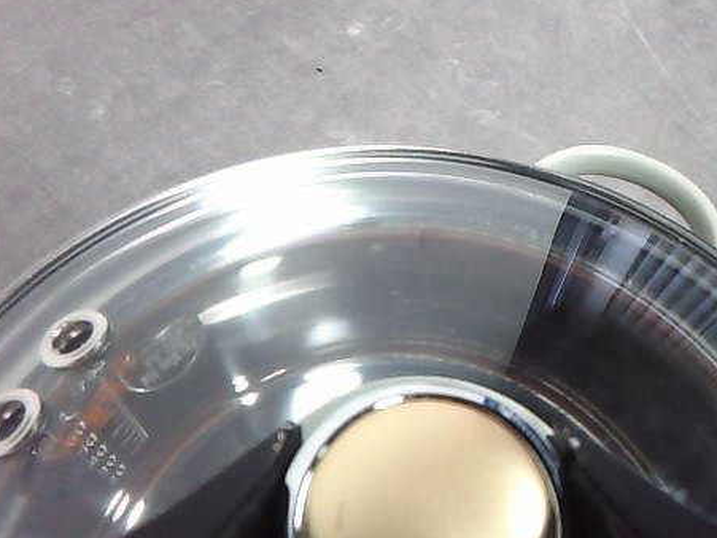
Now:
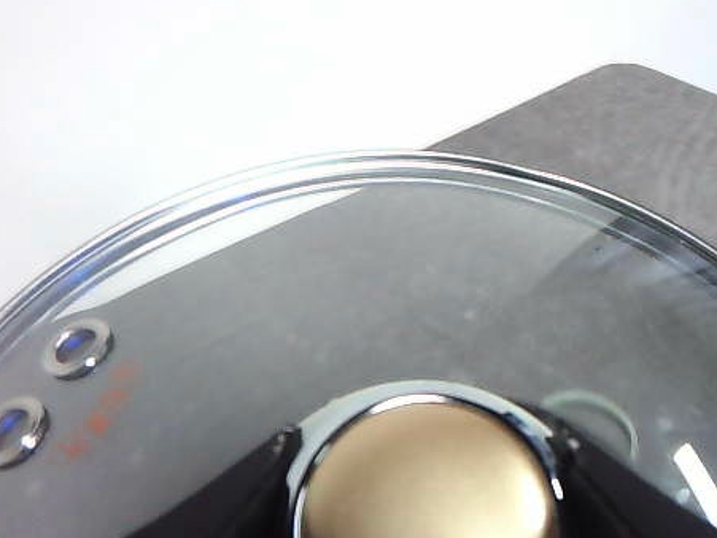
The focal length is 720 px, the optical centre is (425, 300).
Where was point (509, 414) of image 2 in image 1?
moved
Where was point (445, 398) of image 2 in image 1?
moved
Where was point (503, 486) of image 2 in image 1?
moved
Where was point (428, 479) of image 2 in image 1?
moved
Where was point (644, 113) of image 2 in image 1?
out of view
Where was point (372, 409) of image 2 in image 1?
moved
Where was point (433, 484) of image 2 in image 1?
moved
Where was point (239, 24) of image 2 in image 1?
out of view
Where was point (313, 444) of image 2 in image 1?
moved
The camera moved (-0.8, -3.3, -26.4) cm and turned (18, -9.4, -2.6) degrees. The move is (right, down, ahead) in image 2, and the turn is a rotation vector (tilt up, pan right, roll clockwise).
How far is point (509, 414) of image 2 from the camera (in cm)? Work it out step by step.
In image 1: it moved, so can't triangulate
Depth by eye ≈ 11.2 cm
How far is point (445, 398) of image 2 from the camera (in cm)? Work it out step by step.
In image 1: it moved, so can't triangulate
Depth by eye ≈ 11.2 cm
